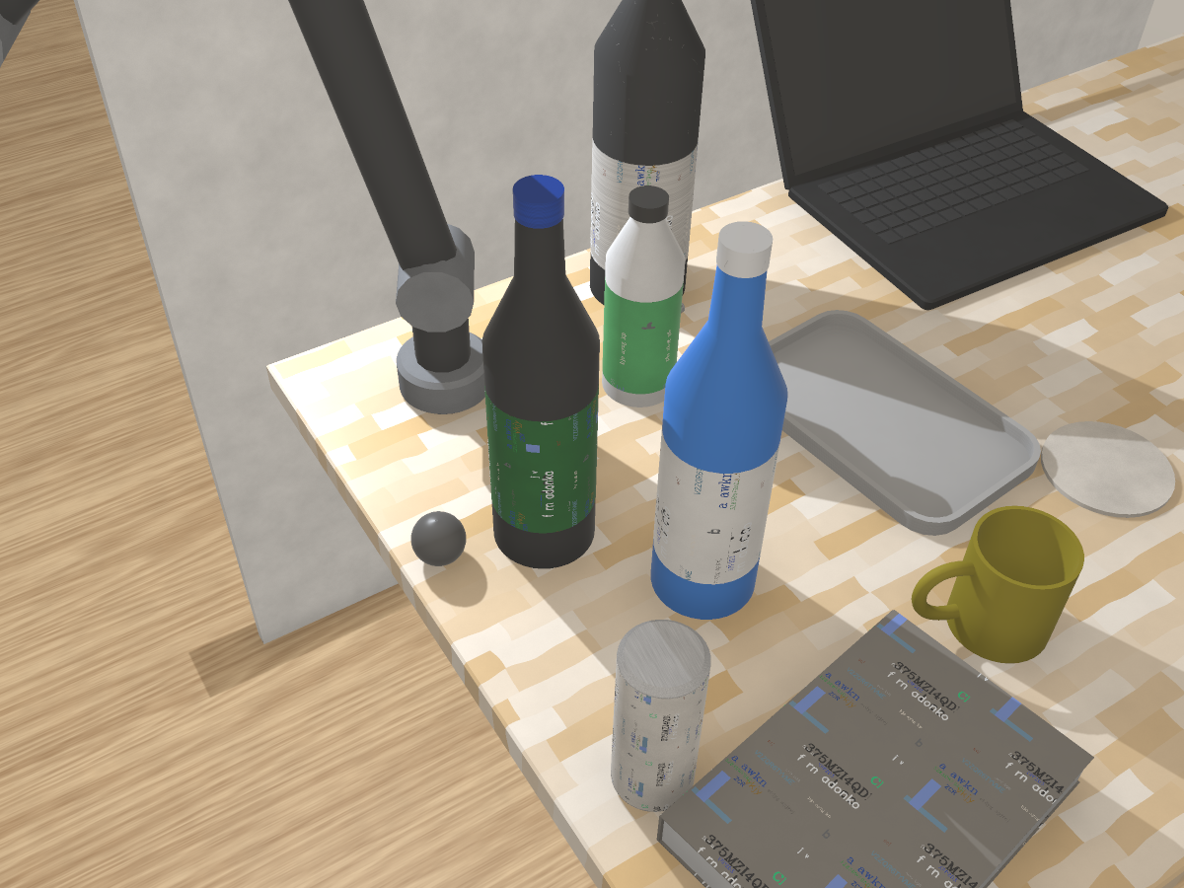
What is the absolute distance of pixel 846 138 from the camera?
1.258 meters

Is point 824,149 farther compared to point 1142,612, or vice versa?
point 824,149

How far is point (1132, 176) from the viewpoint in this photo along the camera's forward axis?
128.7 centimetres

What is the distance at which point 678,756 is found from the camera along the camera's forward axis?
2.386 ft

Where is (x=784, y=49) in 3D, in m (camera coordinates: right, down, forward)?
(0.187, -0.382, 1.206)

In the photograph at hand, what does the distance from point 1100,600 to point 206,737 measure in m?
1.258

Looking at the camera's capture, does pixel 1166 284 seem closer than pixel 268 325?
Yes

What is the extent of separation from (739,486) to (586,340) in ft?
0.437

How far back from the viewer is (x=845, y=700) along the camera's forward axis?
0.797 m

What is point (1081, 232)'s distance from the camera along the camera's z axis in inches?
47.04

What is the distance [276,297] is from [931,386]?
30.79 inches

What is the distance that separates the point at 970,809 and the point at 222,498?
1.125 m

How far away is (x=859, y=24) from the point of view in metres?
1.238

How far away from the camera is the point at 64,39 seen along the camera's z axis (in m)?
3.111

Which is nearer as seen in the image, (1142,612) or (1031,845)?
(1031,845)

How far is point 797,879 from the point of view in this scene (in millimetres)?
711

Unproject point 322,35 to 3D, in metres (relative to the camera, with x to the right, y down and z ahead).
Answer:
(-0.172, -0.261, 0.795)
